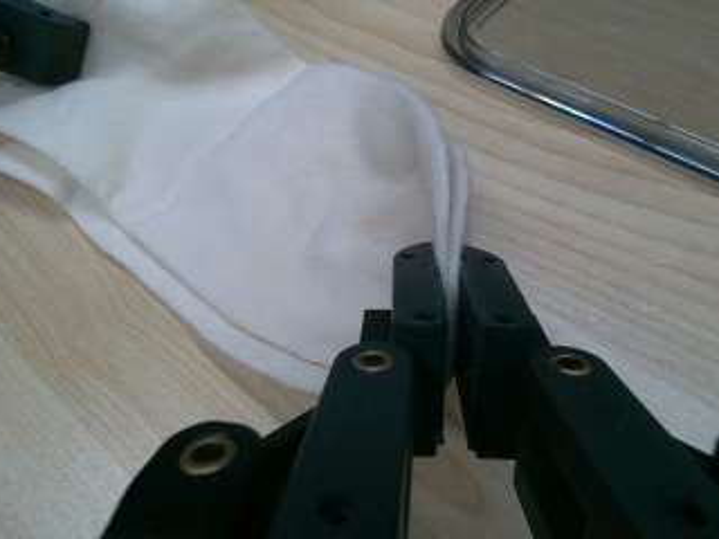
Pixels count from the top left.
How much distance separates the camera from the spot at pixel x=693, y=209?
12.8 cm

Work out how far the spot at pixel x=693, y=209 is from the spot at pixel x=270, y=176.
11.8 cm

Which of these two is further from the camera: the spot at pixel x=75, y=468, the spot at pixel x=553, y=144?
the spot at pixel x=553, y=144

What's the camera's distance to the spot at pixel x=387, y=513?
4.7 cm

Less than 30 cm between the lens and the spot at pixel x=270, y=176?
yes

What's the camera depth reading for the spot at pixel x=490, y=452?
7.7 cm

